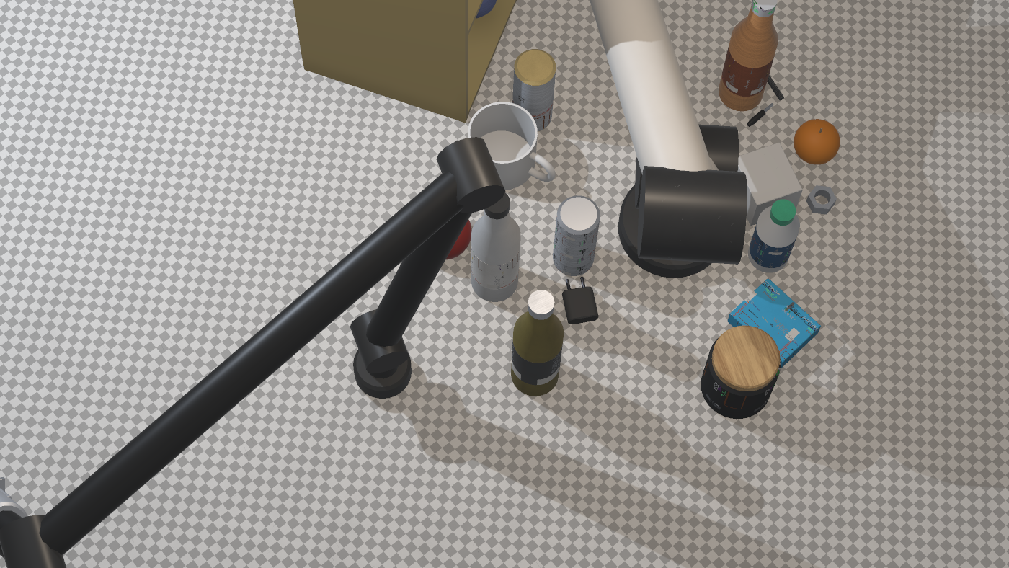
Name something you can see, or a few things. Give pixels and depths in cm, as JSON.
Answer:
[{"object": "nut", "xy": [824, 193], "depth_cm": 251.4}, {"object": "bottle", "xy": [537, 347], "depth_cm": 226.6}]

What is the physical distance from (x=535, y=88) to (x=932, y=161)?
543mm

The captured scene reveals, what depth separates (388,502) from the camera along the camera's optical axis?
234.7 centimetres

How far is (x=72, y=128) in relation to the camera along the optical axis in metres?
2.542

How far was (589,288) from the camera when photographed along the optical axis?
96.21 inches

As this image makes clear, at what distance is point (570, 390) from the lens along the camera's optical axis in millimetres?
2408

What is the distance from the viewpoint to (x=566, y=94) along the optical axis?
2.575m

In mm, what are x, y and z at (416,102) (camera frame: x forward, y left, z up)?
(2553, 117, 240)

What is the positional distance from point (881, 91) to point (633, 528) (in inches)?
27.50

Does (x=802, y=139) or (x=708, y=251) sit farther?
(x=802, y=139)

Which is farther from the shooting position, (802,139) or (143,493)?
(802,139)

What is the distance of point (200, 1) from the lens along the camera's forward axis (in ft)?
8.603

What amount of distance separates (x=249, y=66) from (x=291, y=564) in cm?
68.8

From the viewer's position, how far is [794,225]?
238.7cm

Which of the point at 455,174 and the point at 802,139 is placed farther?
the point at 802,139

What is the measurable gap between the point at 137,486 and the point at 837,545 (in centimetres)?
88.2

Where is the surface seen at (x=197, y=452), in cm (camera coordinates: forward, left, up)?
(236.8, 37.6, -20.6)

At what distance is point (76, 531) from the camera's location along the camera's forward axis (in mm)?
1898
